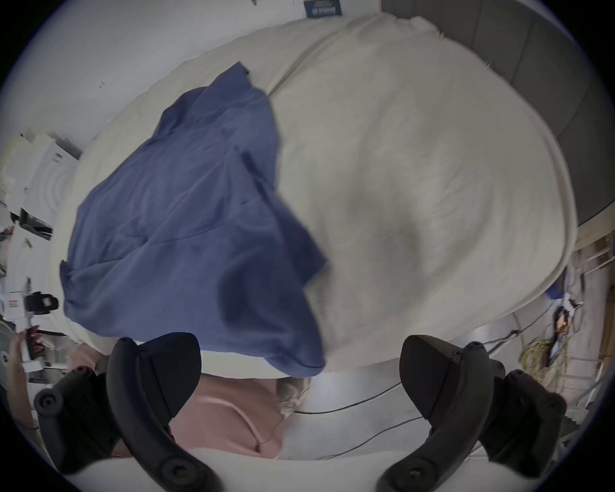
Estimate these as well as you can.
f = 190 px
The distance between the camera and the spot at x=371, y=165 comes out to 6.9 inches.
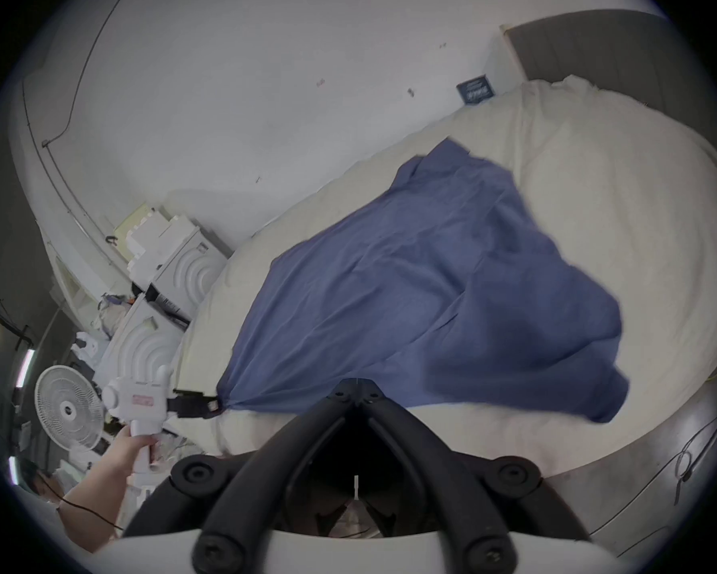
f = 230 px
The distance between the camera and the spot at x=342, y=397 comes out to 3.4 inches.
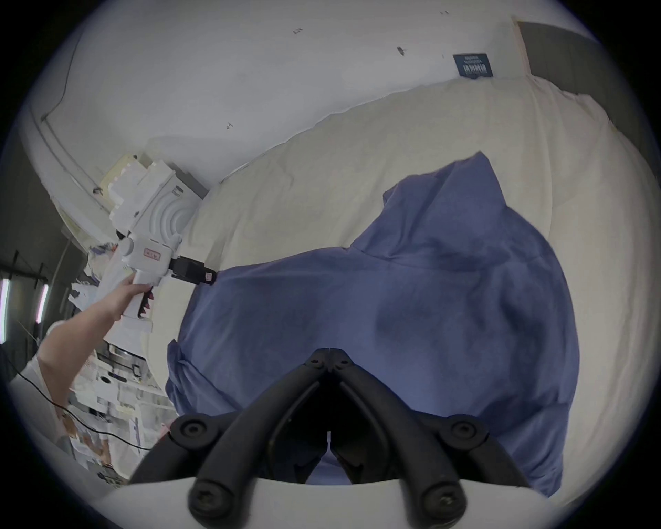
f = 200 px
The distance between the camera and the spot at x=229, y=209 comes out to 24.1 inches.
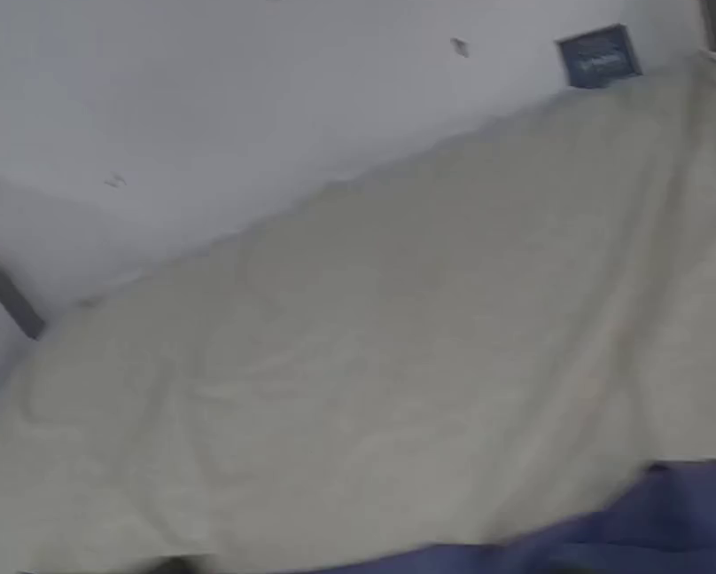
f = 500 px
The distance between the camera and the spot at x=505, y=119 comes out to 41.0 inches.
